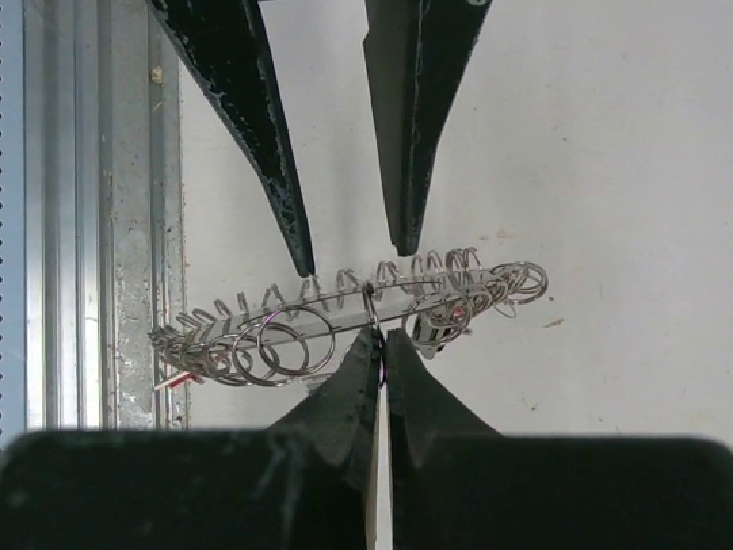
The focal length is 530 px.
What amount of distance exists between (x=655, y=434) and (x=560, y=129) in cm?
21.6

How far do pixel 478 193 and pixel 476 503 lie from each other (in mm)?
329

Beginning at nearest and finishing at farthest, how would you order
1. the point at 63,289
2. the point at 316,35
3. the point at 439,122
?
the point at 439,122 → the point at 63,289 → the point at 316,35

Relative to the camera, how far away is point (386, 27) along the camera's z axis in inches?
4.73

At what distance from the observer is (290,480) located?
0.033 metres

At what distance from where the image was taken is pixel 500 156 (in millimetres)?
350

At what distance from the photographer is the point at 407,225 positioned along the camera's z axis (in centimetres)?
14.5

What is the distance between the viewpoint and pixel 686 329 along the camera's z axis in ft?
1.156

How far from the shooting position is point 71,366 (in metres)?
0.312

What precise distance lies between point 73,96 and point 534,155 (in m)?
0.294

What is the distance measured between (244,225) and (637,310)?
26.6cm

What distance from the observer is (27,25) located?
1.074 feet

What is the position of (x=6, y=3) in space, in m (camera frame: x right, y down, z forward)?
(-0.218, -0.165, 0.327)

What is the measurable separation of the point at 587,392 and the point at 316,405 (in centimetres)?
30.0

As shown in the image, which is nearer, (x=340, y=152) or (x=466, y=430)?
(x=466, y=430)

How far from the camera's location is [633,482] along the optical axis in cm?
3.2

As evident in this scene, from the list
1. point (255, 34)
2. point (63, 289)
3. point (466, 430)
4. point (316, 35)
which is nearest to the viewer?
point (466, 430)

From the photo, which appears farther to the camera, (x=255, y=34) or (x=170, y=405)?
(x=170, y=405)

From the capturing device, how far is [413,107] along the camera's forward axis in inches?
4.65

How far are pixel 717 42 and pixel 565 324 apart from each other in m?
0.243

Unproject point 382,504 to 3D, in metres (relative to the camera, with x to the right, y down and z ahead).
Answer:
(0.002, 0.032, 0.073)

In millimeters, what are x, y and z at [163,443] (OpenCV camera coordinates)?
(-13, 11, 34)

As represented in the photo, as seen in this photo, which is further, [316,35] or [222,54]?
[316,35]
